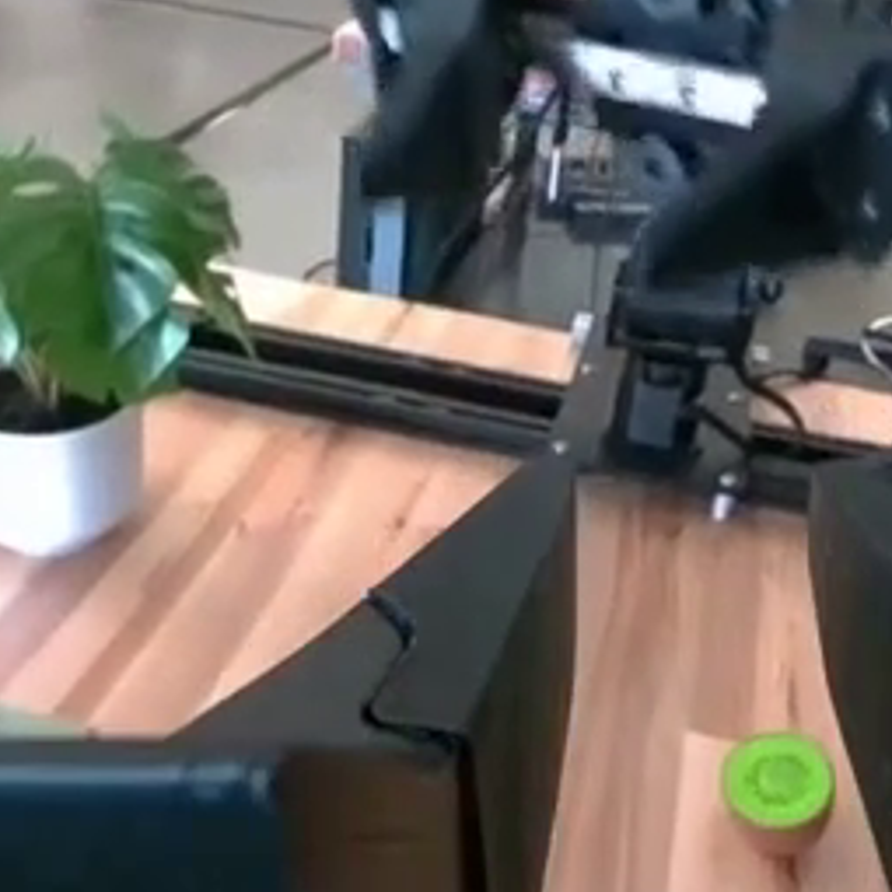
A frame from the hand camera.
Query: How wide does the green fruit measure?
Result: 4.7 cm
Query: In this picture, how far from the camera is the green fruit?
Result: 48.5 cm
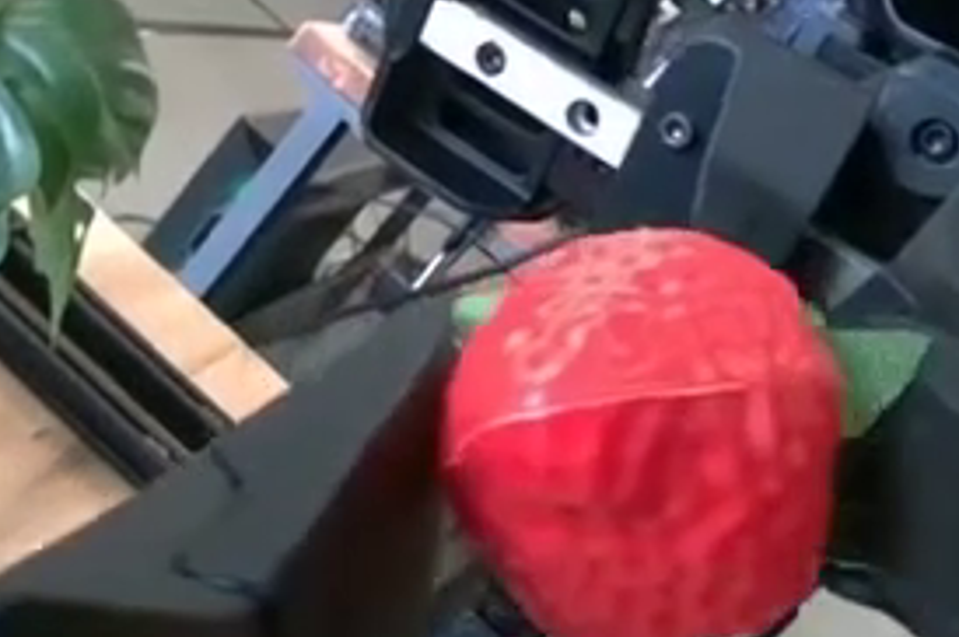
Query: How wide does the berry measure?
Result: 3.4 cm
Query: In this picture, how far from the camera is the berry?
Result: 9.0 cm
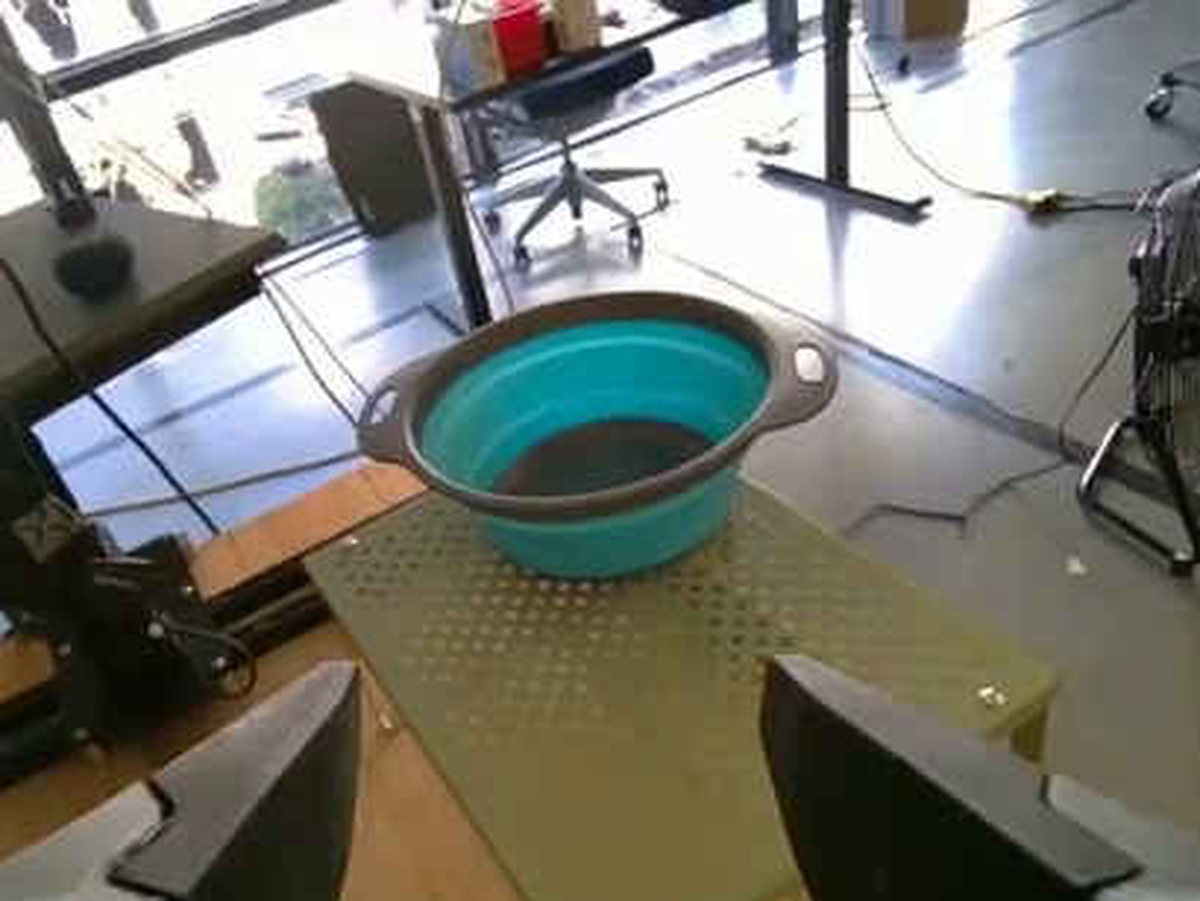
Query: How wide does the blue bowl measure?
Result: 20.3 cm
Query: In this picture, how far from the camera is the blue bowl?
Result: 56.9 cm
